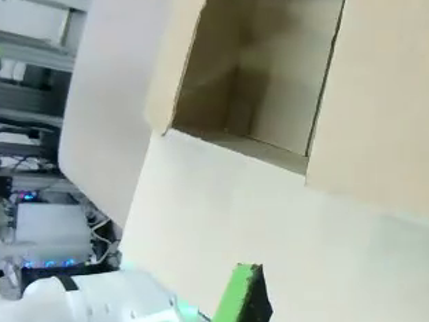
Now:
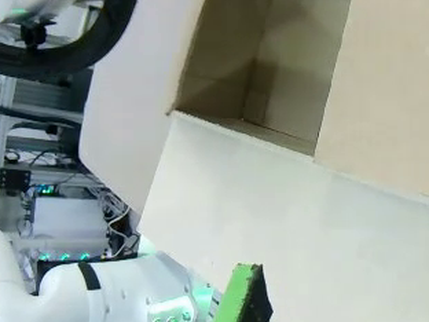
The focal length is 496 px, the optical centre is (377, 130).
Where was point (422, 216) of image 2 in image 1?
[423, 239]
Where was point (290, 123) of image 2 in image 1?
[278, 134]
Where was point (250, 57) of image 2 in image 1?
[232, 64]
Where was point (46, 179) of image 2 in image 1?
[28, 185]
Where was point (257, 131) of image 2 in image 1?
[243, 144]
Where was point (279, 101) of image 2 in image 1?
[265, 110]
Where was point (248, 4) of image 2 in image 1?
[230, 8]
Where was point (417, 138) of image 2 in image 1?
[418, 157]
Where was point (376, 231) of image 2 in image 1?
[372, 255]
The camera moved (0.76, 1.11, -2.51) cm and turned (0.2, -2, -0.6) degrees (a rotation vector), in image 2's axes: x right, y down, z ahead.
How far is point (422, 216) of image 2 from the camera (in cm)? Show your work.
Same point in image 1: (423, 239)
Lens distortion: small
Corrected for the turn = (423, 239) rotated by (-0.2, 2, 0.6) degrees = (439, 242)
Shift in y = 242 − 216 = 26 px
Pixels from centre = 242 − 130 = 112 px
Depth = (focal length × move down − pixels from centre × move ahead) / shift = (496 × 1.11 − 112 × (-2.51)) / 26 = (550.56 − (-281.12)) / 26 = 831.68 / 26 = 32.0 cm
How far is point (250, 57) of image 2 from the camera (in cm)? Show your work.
Same point in image 1: (232, 64)
Lens distortion: too large to triangulate
Depth by eye ≈ 54.2 cm
